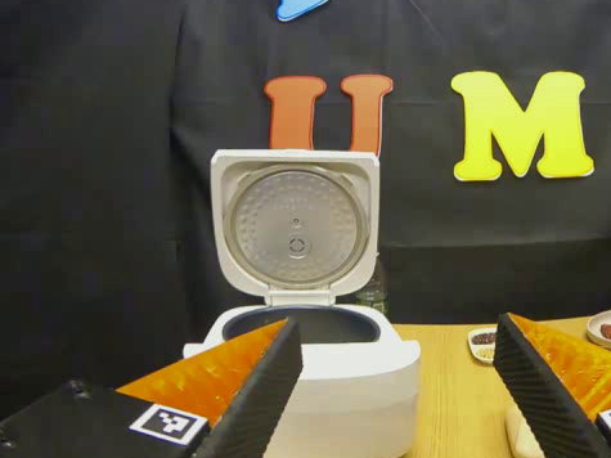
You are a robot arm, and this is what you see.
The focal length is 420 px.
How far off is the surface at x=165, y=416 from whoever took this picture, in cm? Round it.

About 9 cm.

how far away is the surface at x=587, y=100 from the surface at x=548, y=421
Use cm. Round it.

About 97 cm.

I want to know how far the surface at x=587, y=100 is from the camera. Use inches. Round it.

About 29 in.

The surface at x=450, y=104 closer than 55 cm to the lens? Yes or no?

No.

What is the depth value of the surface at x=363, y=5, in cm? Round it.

About 89 cm.

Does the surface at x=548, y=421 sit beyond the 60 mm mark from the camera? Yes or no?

Yes.

